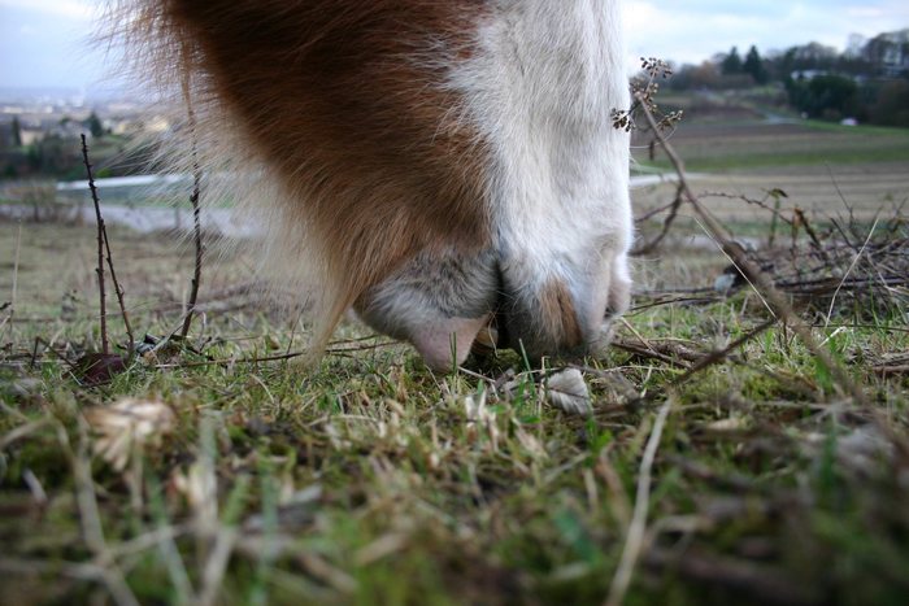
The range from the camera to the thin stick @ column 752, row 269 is 98.3 centimeters.
